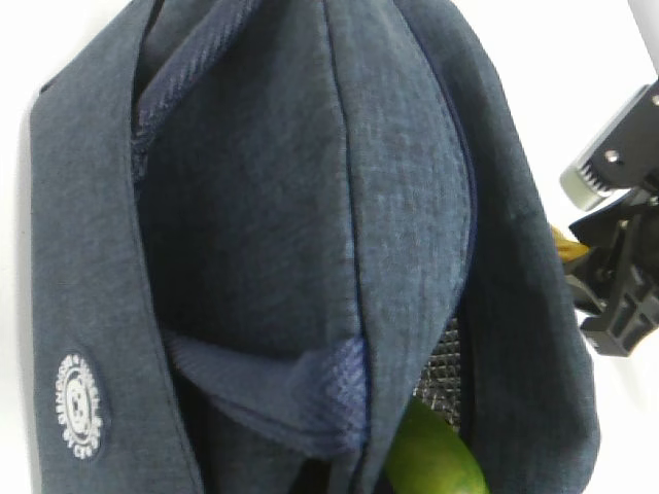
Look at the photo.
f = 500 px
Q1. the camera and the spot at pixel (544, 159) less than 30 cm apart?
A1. No

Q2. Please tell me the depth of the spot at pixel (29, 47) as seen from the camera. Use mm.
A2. Roughly 312 mm

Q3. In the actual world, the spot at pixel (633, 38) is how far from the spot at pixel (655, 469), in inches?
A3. Roughly 22.0 in

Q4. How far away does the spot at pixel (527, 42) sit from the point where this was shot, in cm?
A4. Roughly 57.4 cm

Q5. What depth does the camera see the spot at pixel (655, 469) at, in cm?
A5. Roughly 45.0 cm

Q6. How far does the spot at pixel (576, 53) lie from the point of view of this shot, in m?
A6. Roughly 0.619 m

